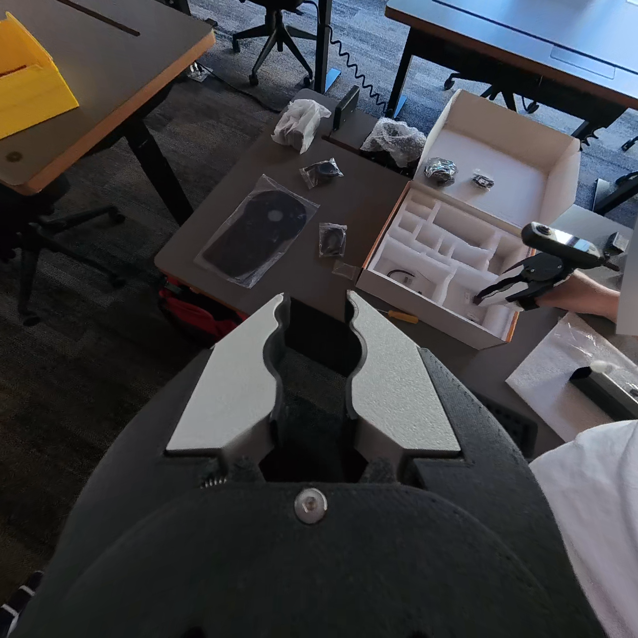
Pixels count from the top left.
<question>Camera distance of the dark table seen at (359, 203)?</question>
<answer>The camera is 0.730 metres from the dark table seen at (359, 203).</answer>
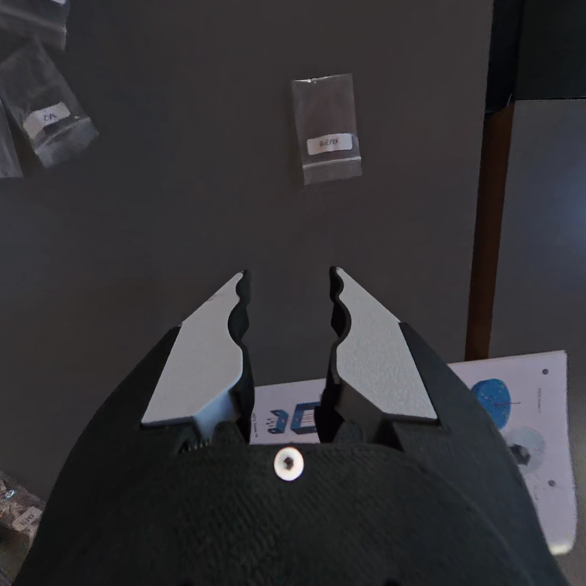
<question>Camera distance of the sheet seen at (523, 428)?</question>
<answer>The camera is 0.208 metres from the sheet seen at (523, 428).</answer>
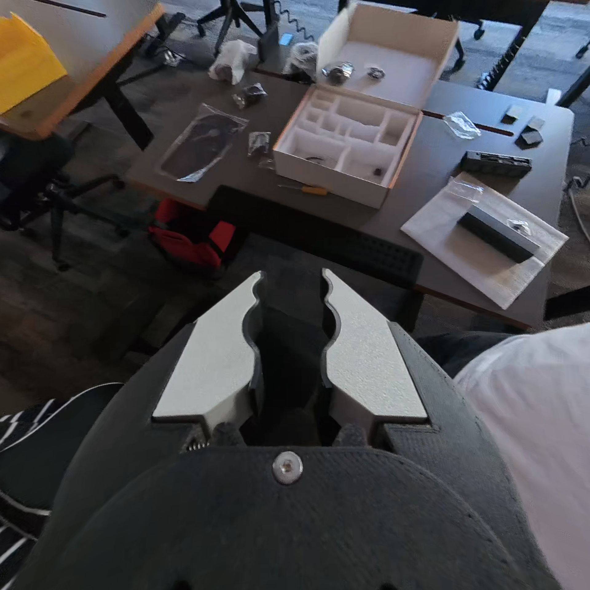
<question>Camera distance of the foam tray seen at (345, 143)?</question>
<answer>The camera is 0.687 metres from the foam tray seen at (345, 143).</answer>
